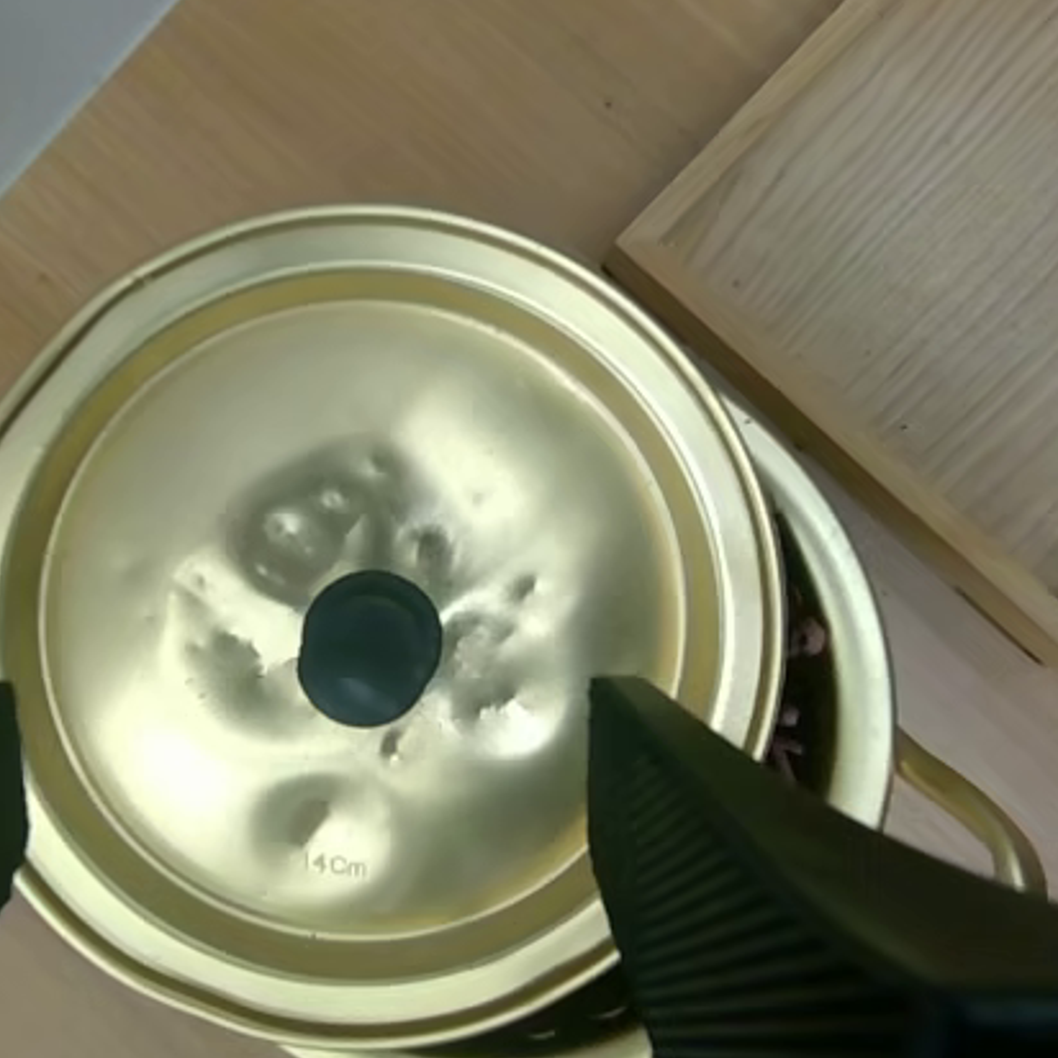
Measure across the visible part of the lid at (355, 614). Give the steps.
Actual size ≈ 17.0 cm
Edge pixels: (108, 964), (593, 279)
Size in pixels = √((593 - 108)² + (964 - 279)²) = 839 px
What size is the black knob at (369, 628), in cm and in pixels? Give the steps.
Actual size ≈ 2.9 cm
Edge pixels: (369, 571), (369, 725)
Size in pixels = 725 - 571 = 154 px
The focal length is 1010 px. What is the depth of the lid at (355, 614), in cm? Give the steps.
Distance from the camera = focal length × actual size / size in pixels = 1010 × 17.0 / 839 = 20.5 cm
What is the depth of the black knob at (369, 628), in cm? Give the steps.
Distance from the camera = focal length × actual size / size in pixels = 1010 × 2.9 / 154 = 19.0 cm
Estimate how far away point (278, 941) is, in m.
0.209
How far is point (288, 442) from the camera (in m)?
0.205
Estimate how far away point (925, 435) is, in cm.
26.4
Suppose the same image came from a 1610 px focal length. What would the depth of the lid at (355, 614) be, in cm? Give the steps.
Distance from the camera = focal length × actual size / size in pixels = 1610 × 17.0 / 839 = 32.6 cm
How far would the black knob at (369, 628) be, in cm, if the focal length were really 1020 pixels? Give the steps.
Distance from the camera = focal length × actual size / size in pixels = 1020 × 2.9 / 154 = 19.2 cm
